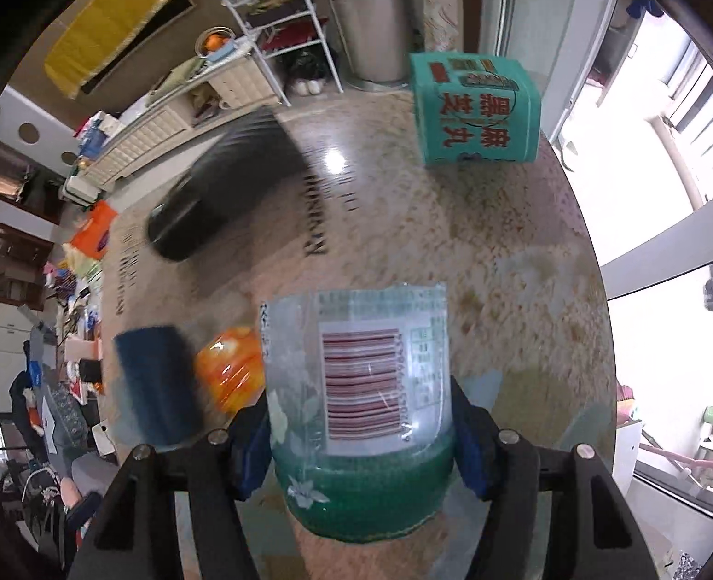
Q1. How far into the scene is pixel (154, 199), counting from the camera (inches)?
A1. about 14.8 inches

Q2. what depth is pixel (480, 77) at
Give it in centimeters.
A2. about 18.0 centimeters

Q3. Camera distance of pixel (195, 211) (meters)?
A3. about 0.277 meters

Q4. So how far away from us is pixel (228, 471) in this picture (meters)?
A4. about 0.066 meters

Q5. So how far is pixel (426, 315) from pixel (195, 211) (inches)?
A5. about 11.7 inches

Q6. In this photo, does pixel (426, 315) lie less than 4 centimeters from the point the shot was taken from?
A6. nope

